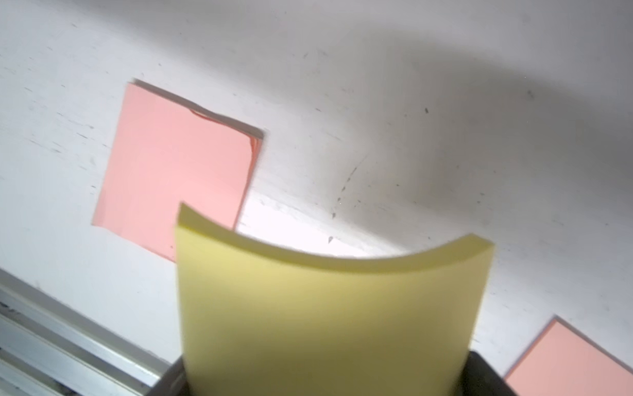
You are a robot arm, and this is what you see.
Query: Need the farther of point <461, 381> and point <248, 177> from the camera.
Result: point <248, 177>
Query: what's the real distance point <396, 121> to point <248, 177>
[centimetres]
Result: 7.7
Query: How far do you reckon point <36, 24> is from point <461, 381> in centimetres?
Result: 24.3
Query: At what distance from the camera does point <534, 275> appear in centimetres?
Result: 16.3
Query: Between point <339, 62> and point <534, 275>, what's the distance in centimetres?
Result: 13.0
